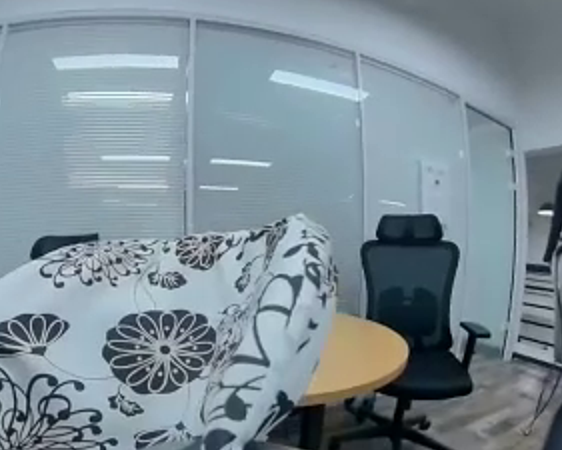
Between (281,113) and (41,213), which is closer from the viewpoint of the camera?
(41,213)

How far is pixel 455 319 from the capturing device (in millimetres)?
2278

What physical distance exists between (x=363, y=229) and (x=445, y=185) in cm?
88.5

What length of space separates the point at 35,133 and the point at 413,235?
207.9cm

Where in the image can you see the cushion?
(163, 329)

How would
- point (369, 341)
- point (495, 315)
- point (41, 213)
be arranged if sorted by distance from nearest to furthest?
point (369, 341) < point (41, 213) < point (495, 315)

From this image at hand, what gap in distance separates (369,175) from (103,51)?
1.74m

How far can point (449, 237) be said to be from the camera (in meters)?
2.27

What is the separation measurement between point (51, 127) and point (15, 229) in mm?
567

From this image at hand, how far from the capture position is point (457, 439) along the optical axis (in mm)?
1343

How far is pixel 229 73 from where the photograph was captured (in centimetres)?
170.9

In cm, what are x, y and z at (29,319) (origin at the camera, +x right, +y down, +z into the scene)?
(-18.6, 6.2, 16.8)

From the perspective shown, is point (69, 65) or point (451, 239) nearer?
point (69, 65)

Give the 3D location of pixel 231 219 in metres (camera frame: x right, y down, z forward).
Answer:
(-0.267, -0.037, 1.628)

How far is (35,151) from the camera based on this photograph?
1.27 meters

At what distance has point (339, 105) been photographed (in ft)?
6.46

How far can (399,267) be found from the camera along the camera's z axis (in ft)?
5.29

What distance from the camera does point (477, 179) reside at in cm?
250.4
